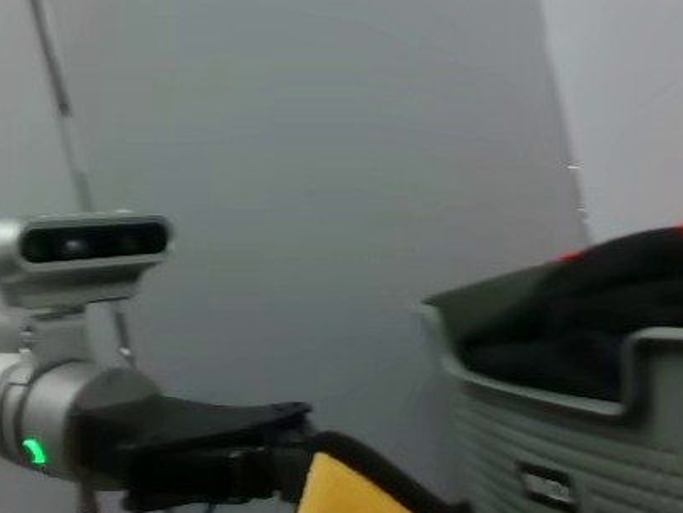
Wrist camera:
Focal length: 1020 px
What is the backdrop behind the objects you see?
Plain grey walls

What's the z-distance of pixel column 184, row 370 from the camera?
~77.6cm

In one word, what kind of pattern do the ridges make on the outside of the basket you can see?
Stripes

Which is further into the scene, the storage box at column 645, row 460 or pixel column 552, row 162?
pixel column 552, row 162

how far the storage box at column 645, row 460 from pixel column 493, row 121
~44.2cm

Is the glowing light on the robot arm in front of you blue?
No, the glowing light is green.

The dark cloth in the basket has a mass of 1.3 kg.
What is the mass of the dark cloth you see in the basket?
The dark cloth has a mass of 1.3 kg.

